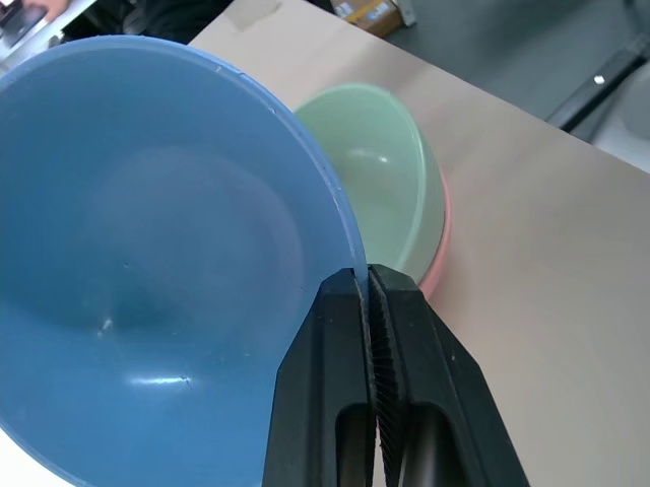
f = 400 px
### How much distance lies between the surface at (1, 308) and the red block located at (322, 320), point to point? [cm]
Red block not found

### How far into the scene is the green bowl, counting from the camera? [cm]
25.8cm

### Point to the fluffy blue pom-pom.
Not in this picture

